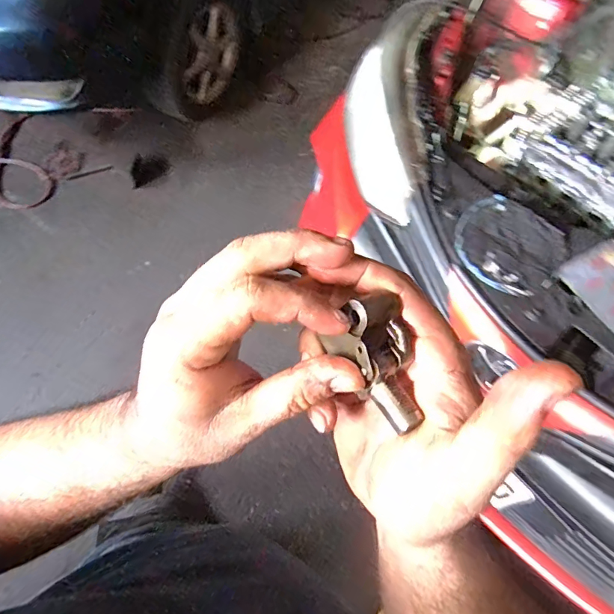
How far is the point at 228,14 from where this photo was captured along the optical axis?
201.0 centimetres

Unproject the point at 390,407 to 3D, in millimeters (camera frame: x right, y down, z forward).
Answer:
(36, 44, 190)

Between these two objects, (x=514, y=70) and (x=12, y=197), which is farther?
(x=12, y=197)

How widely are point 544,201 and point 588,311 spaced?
487 mm

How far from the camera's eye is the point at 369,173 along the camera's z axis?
1003mm

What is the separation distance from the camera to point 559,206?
109.2 centimetres

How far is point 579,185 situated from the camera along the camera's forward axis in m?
1.02

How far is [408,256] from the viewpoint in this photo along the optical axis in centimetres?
85.6

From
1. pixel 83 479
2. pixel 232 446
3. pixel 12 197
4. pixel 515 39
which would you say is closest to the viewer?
pixel 232 446

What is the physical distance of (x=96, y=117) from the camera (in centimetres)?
195.8

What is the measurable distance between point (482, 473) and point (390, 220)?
2.647 ft

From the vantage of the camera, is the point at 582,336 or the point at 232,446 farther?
the point at 582,336

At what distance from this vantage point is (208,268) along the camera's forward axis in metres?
0.20

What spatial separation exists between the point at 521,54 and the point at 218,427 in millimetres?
1442

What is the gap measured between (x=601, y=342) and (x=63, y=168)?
241.7cm

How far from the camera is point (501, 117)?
123.7 centimetres

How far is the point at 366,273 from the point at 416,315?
3.0 centimetres

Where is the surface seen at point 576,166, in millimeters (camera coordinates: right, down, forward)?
(617, -324, 989)

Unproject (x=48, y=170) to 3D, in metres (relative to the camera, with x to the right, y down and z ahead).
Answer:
(-1.348, -0.713, 2.142)

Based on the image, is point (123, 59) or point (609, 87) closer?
point (609, 87)

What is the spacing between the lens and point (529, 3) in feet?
3.82

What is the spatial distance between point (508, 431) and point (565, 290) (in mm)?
749

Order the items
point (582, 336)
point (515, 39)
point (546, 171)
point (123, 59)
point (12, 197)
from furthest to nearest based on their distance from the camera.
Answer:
point (12, 197) > point (123, 59) > point (515, 39) > point (546, 171) > point (582, 336)
